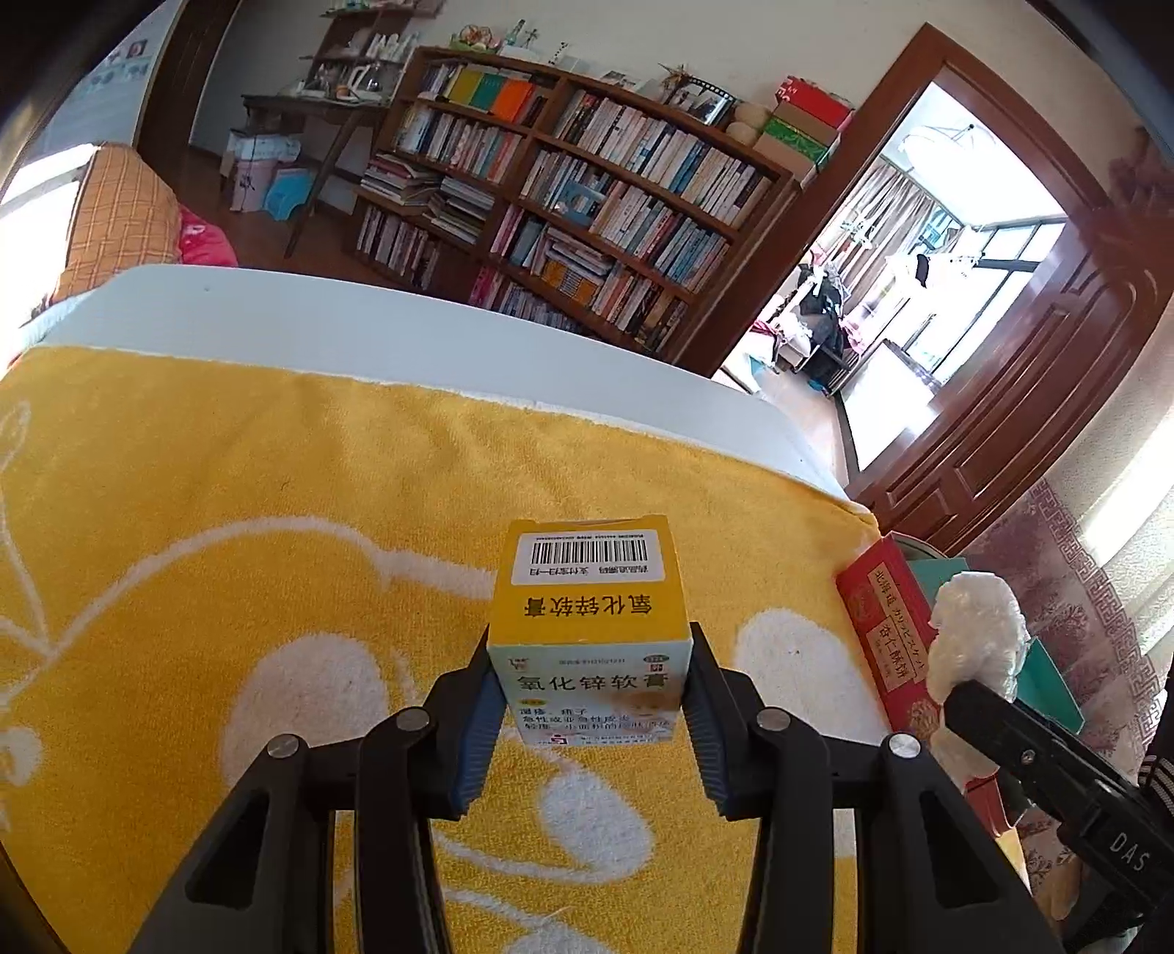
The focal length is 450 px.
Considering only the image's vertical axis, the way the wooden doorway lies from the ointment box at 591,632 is up.
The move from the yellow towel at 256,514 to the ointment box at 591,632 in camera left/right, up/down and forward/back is 5 inches to the right, 1 inch down and 2 inches back.
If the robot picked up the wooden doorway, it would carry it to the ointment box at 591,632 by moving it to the left in the frame.
